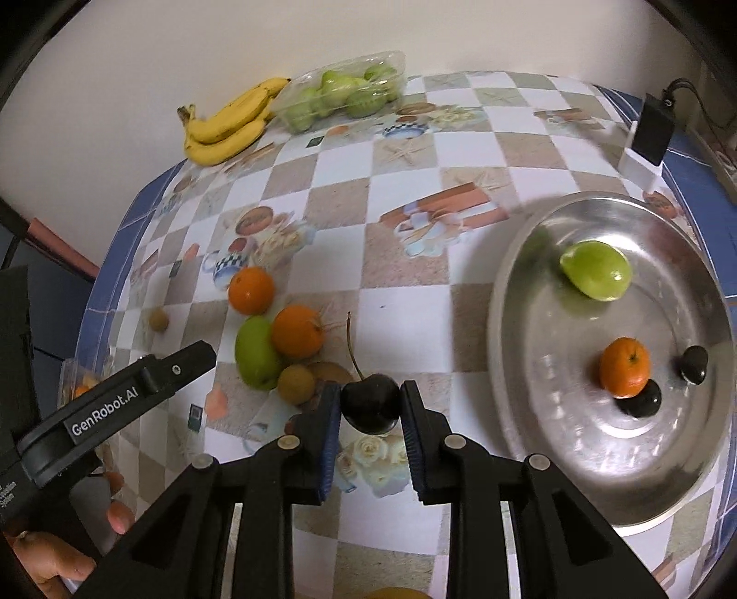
**Distance from camera to the point at [384, 187] minus distance to the point at [242, 367]: what is it? Use a full sentence.**
The depth of the point at [384, 187] exceeds that of the point at [242, 367] by 5.9 cm.

**The point at [583, 223] and the point at [258, 244]: which one is nearer to the camera? Use a full sentence.**
Of the point at [583, 223] and the point at [258, 244], the camera is closer to the point at [583, 223].

**Check if the point at [150, 290] is closer to camera than the point at [427, 365]. Answer yes or no.**
no

